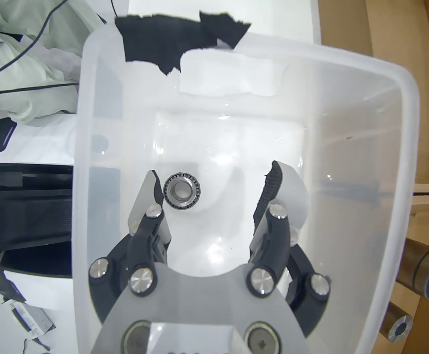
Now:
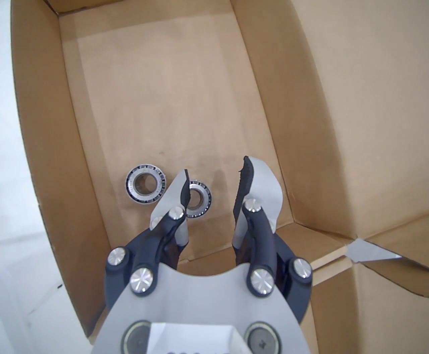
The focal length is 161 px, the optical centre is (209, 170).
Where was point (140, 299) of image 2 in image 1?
on the gripper
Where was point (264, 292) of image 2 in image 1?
on the gripper
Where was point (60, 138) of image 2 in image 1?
[341, 34]
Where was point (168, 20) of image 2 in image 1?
out of view
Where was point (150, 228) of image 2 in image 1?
on the gripper
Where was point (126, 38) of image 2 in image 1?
out of view
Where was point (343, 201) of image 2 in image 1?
out of view
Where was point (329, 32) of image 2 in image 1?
out of view
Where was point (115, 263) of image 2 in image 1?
on the gripper
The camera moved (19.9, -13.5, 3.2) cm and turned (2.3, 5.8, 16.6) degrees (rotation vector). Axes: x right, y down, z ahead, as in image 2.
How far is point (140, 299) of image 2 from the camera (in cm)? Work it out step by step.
In image 1: it moves with the camera, so can't triangulate
Depth ≈ 5.3 cm
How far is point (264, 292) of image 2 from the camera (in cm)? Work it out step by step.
In image 1: it moves with the camera, so can't triangulate
Depth ≈ 5.1 cm
